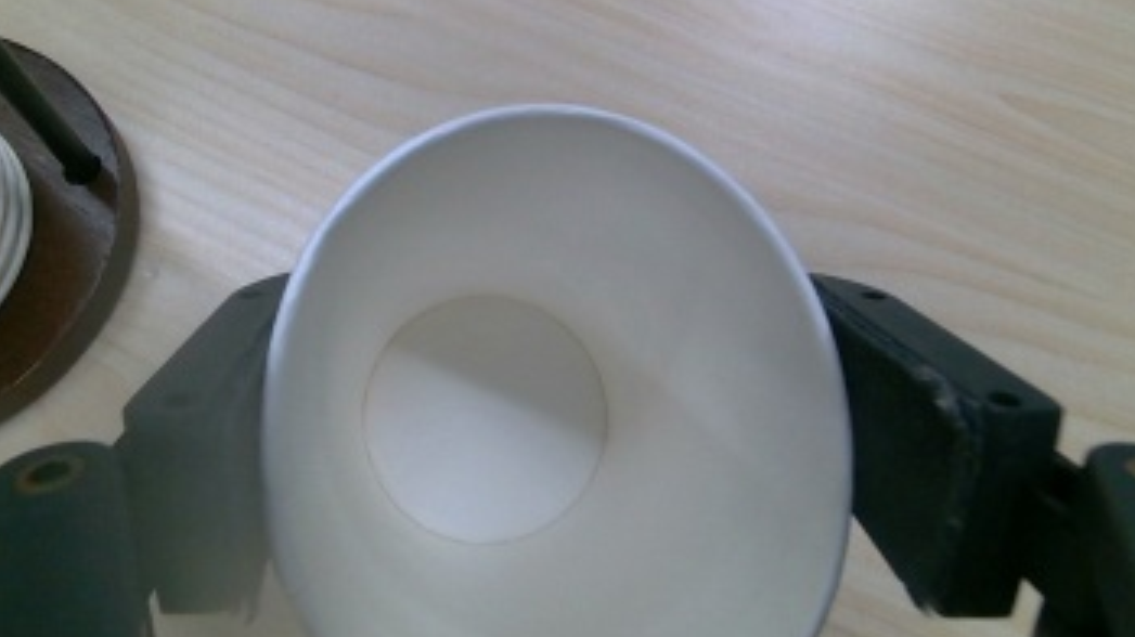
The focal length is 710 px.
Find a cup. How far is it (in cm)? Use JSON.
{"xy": [567, 420], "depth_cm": 14.7}
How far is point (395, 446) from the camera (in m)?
0.143
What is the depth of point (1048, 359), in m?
0.173
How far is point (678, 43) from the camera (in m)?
0.201
